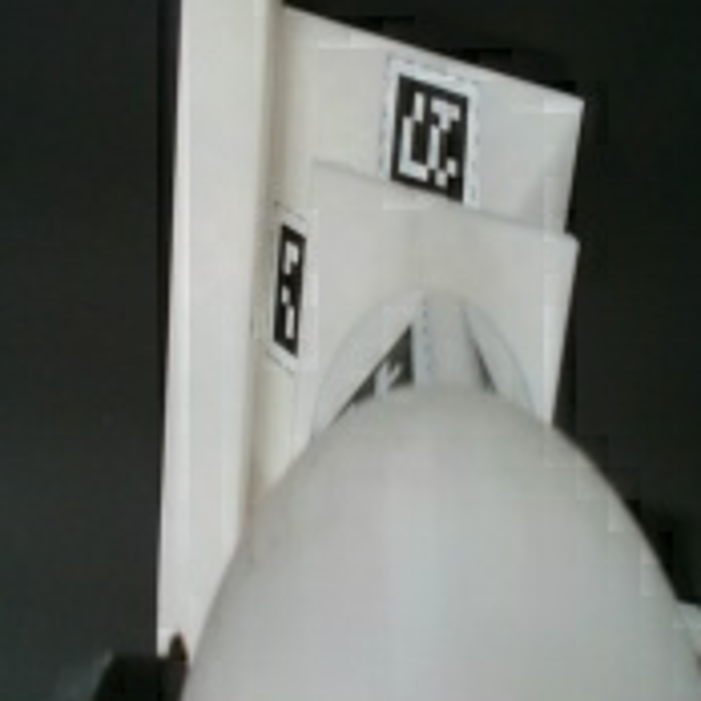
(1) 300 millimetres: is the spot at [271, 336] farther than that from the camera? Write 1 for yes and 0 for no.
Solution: 0
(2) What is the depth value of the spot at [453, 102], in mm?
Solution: Somewhere near 174 millimetres.
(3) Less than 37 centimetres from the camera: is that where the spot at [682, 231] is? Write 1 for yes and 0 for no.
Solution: 1
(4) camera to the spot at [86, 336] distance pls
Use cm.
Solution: About 20.1 centimetres from the camera.
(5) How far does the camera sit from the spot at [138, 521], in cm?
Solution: I'd estimate 21.0 centimetres.
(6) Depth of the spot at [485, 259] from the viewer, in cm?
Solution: About 13.1 centimetres.
